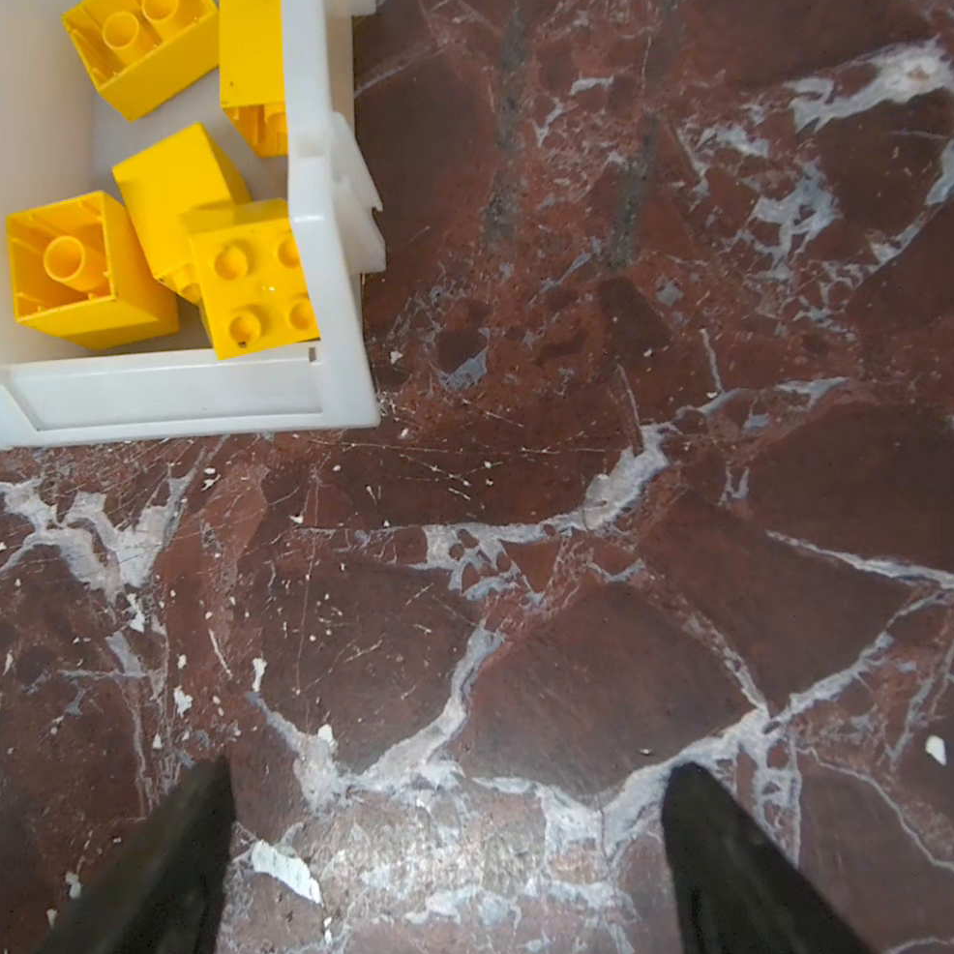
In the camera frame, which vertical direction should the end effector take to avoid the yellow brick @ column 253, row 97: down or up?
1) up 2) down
2)
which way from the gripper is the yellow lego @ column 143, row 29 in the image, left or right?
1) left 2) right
1)
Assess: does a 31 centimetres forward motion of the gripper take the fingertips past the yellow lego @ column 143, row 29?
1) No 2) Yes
2)
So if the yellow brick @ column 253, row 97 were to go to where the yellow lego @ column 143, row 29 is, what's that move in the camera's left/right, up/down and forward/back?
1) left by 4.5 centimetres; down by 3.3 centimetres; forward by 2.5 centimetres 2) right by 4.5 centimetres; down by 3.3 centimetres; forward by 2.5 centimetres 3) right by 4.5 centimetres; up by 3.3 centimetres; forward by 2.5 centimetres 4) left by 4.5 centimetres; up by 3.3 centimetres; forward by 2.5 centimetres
4)
